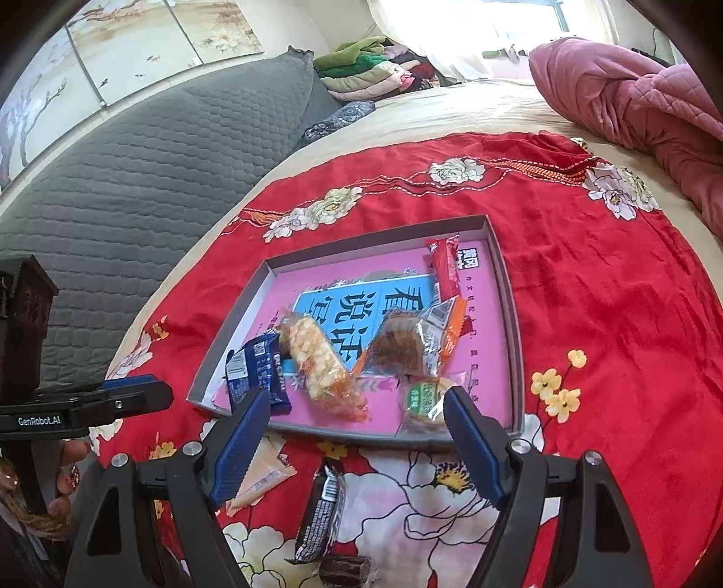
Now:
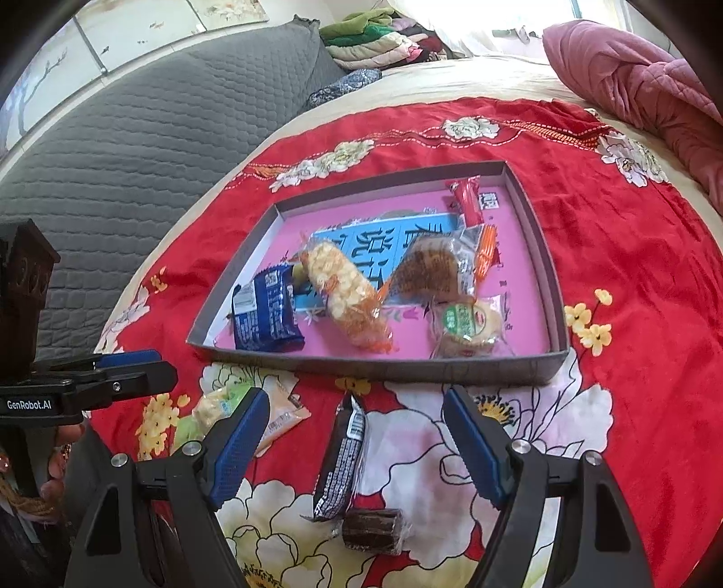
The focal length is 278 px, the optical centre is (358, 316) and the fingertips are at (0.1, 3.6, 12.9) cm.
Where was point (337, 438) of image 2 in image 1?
[314, 499]
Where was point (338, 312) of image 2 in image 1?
[314, 392]
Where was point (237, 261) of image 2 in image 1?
[231, 322]
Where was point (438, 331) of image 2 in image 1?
[405, 407]
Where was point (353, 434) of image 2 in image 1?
[327, 497]
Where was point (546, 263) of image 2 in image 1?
[515, 336]
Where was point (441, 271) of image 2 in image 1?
[409, 349]
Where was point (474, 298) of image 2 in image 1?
[438, 378]
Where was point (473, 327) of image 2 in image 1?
[435, 406]
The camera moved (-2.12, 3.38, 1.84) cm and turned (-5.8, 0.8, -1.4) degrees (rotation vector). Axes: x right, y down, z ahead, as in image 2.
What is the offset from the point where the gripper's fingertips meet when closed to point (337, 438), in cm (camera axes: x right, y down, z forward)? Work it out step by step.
Match in image 1: (314, 499)
Lens distortion: too large to triangulate
Estimated depth ~ 13.7 cm
Right of the camera ~ -1.1 cm
Down from the camera ~ 6.5 cm
From the fingertips = (right, down, depth) - fingertips = (-1.1, 6.5, 13.7) - (0.1, 3.6, 12.9) = (-1.2, 2.9, 0.8) cm
Between the fingers? no
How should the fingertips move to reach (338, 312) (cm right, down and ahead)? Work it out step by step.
Match in image 1: (314, 392)
Lens distortion: small
Without the rotation = (314, 392) rotated by (5.8, -0.8, 1.4) degrees = (310, 362)
Disparity in y = 362 - 312 = 50 px
Pixels from centre = 362 - 316 = 46 px
Depth = (focal length * move down - pixels from centre * move ahead) / disparity = (278 * 3.38 - 46 * 1.84) / 50 = (939.64 - 84.64) / 50 = 855 / 50 = 17.1 cm
Right of the camera = (x - centre x) * depth / focal length = (338 - 358) * 17.1 / 278 = -1.2 cm
Down from the camera = (y - centre y) * depth / focal length = (312 - 316) * 17.1 / 278 = -0.2 cm
From the fingertips = (right, down, depth) - fingertips = (-1.2, -0.2, 17.1) - (0.1, 3.6, 12.9) = (-1.3, -3.8, 4.2) cm
Between the fingers? no
